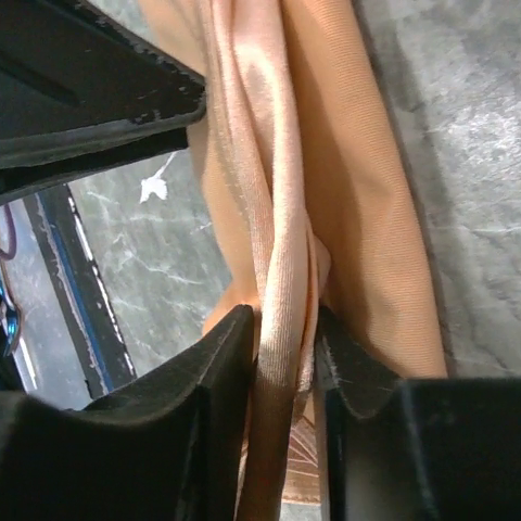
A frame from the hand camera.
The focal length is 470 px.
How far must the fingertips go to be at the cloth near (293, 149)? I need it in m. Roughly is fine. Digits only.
0.06
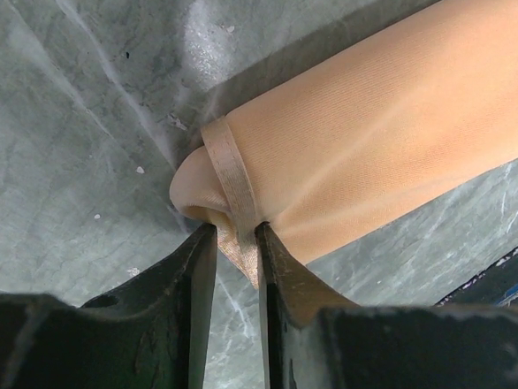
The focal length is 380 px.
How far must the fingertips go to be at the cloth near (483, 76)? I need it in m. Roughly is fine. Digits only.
0.10
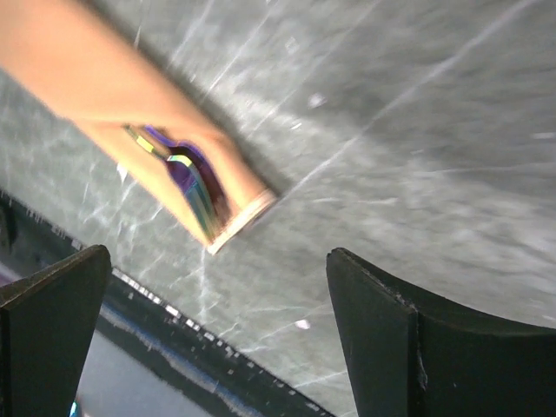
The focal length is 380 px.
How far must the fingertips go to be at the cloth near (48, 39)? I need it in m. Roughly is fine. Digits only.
0.19
